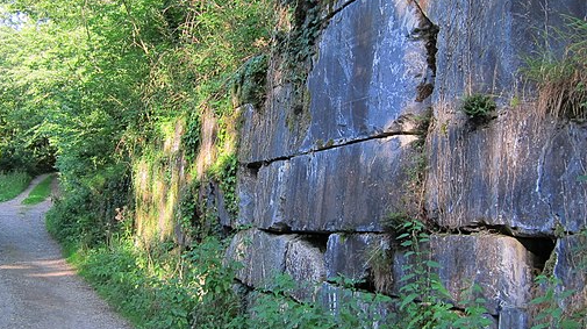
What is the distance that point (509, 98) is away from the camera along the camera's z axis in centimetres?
408

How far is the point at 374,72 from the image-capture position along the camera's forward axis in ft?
18.4

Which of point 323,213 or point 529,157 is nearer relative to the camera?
point 529,157

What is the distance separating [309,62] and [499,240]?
11.7 feet

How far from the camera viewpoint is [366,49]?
577cm

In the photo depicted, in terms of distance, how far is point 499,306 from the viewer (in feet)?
13.2

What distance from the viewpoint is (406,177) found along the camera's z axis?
503 centimetres

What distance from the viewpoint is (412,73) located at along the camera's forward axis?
511 centimetres

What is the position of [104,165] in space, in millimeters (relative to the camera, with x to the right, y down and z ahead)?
(-5741, 29, 18636)

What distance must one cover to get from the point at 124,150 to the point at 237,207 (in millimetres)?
8811

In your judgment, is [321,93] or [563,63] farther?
[321,93]

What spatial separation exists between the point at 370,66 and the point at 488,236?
2.15 m

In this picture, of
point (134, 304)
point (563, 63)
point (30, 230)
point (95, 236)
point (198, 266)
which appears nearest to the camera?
point (563, 63)

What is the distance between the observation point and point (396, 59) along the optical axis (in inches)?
208

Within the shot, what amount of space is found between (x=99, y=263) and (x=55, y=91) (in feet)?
20.3

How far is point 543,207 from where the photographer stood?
148 inches

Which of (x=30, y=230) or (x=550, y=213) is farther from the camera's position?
(x=30, y=230)

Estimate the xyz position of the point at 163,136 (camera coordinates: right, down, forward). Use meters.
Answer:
(-2.91, -0.63, 13.71)

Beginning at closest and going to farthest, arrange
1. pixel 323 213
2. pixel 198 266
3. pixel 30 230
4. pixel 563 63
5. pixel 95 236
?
pixel 563 63 < pixel 323 213 < pixel 198 266 < pixel 95 236 < pixel 30 230

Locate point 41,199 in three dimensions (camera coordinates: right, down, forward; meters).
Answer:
(-12.97, 1.78, 31.67)

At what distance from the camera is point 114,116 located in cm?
1679

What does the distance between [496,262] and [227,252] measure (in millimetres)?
5314

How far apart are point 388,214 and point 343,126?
1221mm
